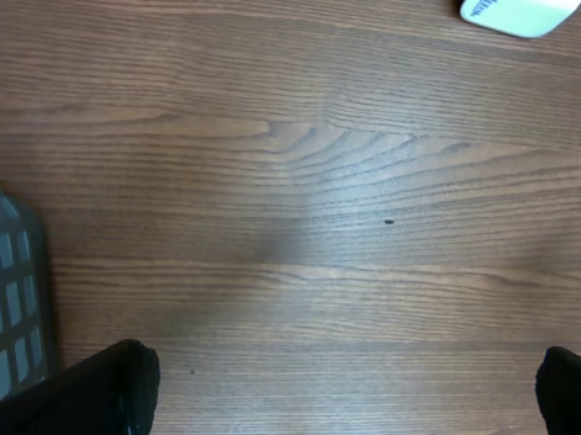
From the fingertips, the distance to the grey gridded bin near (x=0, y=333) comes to two hundred forty-five millimetres.
